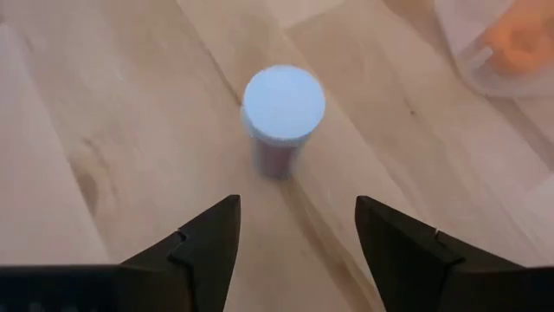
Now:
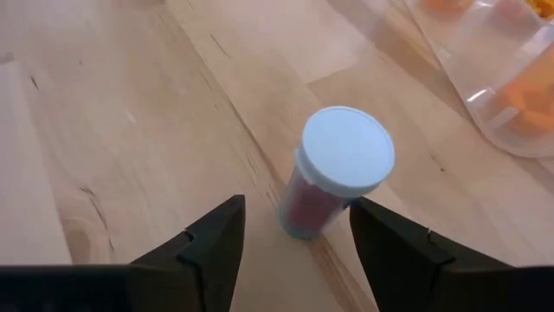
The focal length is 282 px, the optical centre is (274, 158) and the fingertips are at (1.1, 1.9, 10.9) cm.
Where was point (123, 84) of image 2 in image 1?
[109, 42]
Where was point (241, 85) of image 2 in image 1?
[219, 35]
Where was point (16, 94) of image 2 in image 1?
[16, 58]
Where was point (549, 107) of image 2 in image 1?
[535, 45]
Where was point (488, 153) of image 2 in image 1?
[462, 95]
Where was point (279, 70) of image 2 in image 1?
[257, 16]
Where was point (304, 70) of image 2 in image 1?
[283, 15]
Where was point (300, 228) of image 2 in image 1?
[269, 170]
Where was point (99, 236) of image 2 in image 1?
[103, 180]
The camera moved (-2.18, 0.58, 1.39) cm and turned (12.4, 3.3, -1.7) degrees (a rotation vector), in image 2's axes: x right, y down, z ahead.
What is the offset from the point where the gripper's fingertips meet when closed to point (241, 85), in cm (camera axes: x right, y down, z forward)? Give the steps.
Same point in image 1: (219, 35)
Lens distortion: small
Without the rotation = (219, 35) rotated by (-12.4, -3.3, 1.7) degrees = (209, 100)
Disparity in x = 209 - 241 = -32 px
Pixels from centre = 209 - 274 = -65 px
Depth = (focal length × move right - pixels from centre × move ahead) / disparity = (282 × (-2.18) - (-65) × 1.39) / (-32) = (-614.76 - (-90.35)) / (-32) = -524.41 / (-32) = 16.4 cm
Right of the camera = (x - centre x) × depth / focal length = (241 - 274) × 16.4 / 282 = -1.9 cm
Down from the camera = (y - centre y) × depth / focal length = (85 - 158) × 16.4 / 282 = -4.2 cm
Offset = (right, down, depth) - fingertips = (-1.9, -4.2, 16.4) - (1.1, 1.9, 10.9) = (-3.0, -6.1, 5.5) cm
Between the fingers? no
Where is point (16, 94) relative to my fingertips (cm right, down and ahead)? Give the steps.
Same point in image 1: (16, 58)
Lens distortion: small, but the point shifts too little to triangulate reliably
Depth by eye ≈ 14.8 cm
Right of the camera ≈ -13.7 cm
Down from the camera ≈ -3.4 cm
Offset = (right, down, depth) - fingertips = (-13.7, -3.4, 14.8) - (1.1, 1.9, 10.9) = (-14.8, -5.3, 3.9) cm
Between the fingers? no
